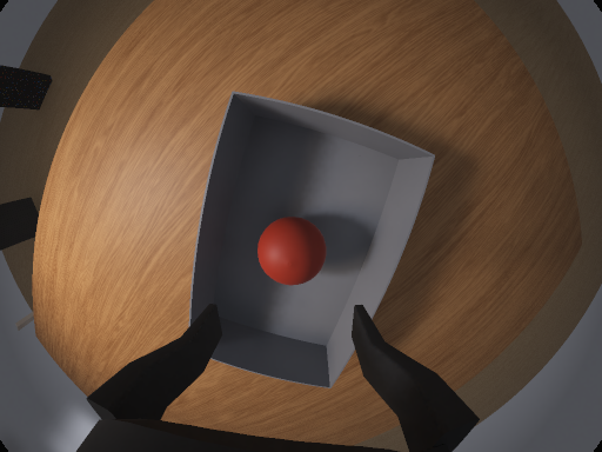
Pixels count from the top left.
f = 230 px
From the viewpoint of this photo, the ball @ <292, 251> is 20.7 cm away.
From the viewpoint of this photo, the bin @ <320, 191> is 26.4 cm away.
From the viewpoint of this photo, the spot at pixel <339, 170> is 25.8 cm away.
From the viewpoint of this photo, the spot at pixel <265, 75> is 23.6 cm away.
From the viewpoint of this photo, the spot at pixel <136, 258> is 29.8 cm away.
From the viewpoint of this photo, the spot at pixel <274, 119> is 24.5 cm away.
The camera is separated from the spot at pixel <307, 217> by 27.2 cm.
